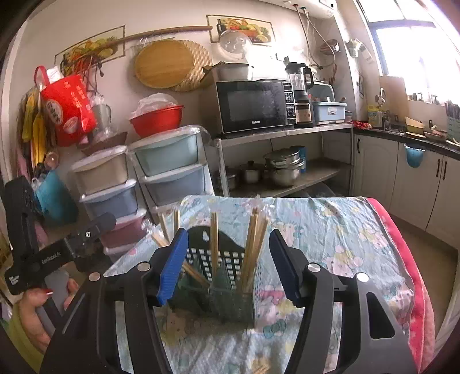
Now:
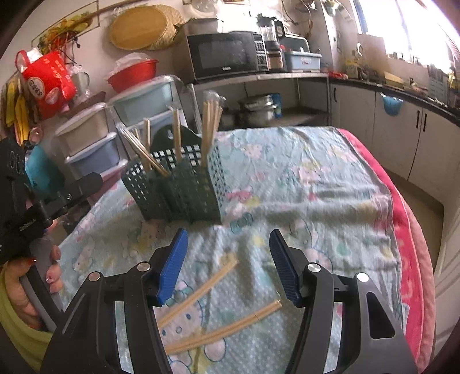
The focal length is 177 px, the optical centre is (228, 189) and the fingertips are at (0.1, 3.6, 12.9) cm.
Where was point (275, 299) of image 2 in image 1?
out of view
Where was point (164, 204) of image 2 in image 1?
[196, 305]
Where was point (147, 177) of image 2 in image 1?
[180, 285]
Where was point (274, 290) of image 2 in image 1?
out of view
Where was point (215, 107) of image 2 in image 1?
[262, 222]
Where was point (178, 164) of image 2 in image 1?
[214, 274]
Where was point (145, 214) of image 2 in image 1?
[171, 304]
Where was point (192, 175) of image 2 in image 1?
[229, 286]
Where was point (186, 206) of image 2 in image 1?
[219, 309]
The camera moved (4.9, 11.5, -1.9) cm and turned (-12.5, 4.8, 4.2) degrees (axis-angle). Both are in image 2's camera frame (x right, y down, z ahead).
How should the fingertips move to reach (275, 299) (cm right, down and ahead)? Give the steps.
Match in image 1: out of view, so can't triangulate
Depth ~ 17.2 cm
Right of the camera ~ 5.5 cm
Down from the camera ~ 12.9 cm
From the fingertips = (right, down, depth) - fingertips = (5.5, 12.9, 17.2) - (0.1, 3.6, 12.9) = (5.4, 9.3, 4.3) cm
Between the fingers? no
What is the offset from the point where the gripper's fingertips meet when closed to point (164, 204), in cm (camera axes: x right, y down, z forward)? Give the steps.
Match in image 1: (196, 305)
Lens distortion: too large to triangulate
Depth ~ 30.0 cm
Right of the camera ~ -11.3 cm
Down from the camera ~ 2.8 cm
From the fingertips = (right, down, depth) - fingertips = (-11.3, 2.8, 30.0) - (0.1, 3.6, 12.9) = (-11.4, -0.8, 17.1) cm
Between the fingers? no
